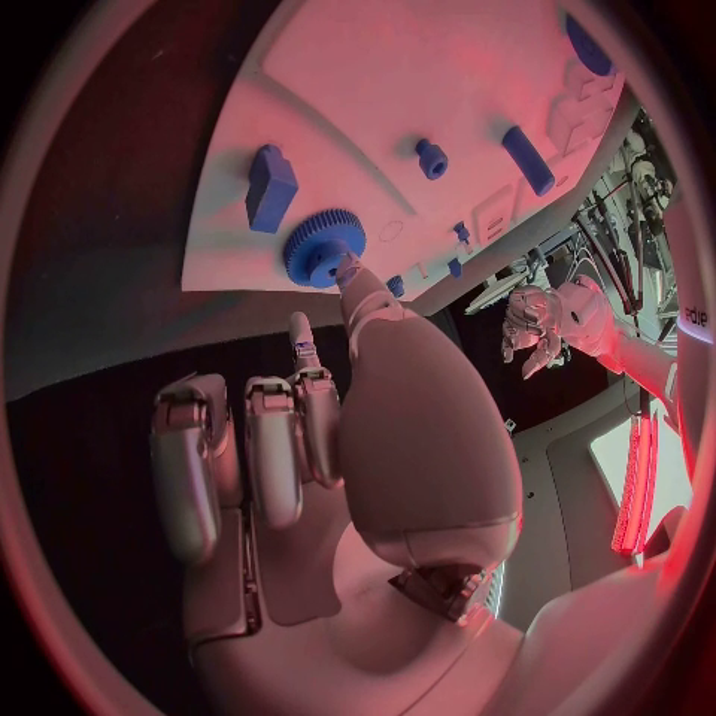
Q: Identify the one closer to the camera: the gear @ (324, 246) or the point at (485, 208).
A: gear @ (324, 246)
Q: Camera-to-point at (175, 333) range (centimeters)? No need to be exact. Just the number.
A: 14
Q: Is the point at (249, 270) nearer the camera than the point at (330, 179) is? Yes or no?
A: No
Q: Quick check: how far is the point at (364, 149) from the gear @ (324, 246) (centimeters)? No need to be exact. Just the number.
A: 6
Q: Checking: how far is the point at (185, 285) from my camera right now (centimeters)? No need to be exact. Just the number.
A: 10
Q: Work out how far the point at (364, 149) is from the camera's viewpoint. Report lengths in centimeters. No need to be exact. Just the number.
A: 7
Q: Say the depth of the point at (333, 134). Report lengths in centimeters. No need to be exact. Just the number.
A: 7
